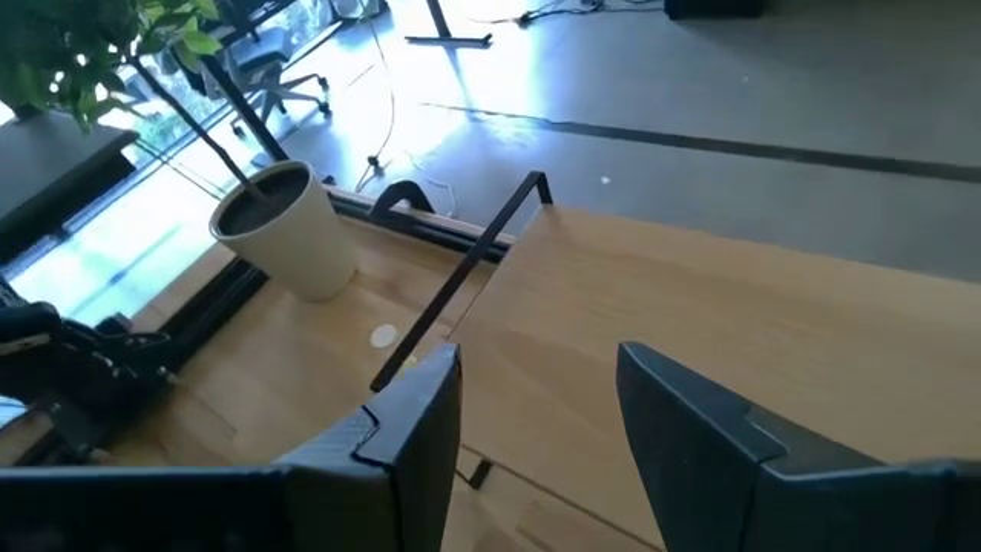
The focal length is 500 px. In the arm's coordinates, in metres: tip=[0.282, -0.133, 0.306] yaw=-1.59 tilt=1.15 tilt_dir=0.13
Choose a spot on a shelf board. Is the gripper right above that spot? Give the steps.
Shelf board: at (736, 324)
Going straight down, the gripper lands: below the picture
Error right in the picture ≈ 0.079 m
Error up in the picture ≈ 0.123 m
Picture right, in the arm's axes = (cos(yaw), sin(yaw)) = (cos(-1.59), sin(-1.59)) = (-0.019, -1.000)
Picture up, in the arm's axes = (-sin(yaw), cos(yaw)) = (1.000, -0.019)
Move = error right × picture right + error up × picture up = 0.079 × (-0.019, -1.000) + 0.123 × (1.000, -0.019) = (0.121, -0.081) m
Target = tip + move = (0.282, -0.133) + (0.121, -0.081) = (0.403, -0.214) m
Length of the move = √(0.121² + (-0.081)²) = 0.146 m
Lined up (within 0.02 m)? 0.146 ≥ 0.02, so no
